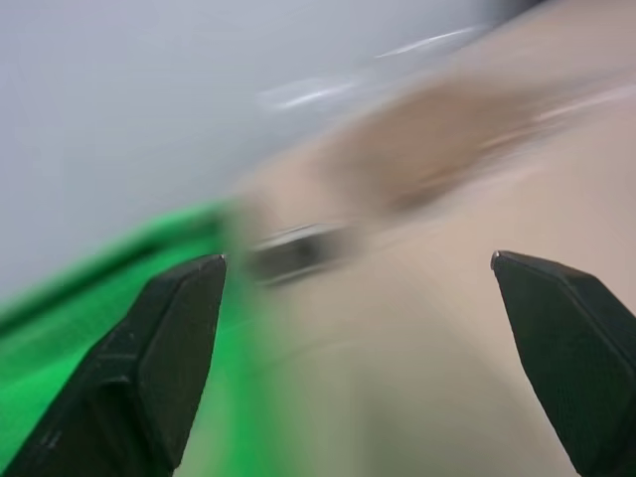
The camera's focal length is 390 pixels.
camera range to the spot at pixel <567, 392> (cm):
7.1
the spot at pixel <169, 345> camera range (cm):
6.6
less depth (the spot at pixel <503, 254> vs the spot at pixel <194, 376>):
spot at pixel <194, 376>
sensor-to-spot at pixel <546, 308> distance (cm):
7.8
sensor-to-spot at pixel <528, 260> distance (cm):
8.7
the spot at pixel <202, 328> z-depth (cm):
8.3
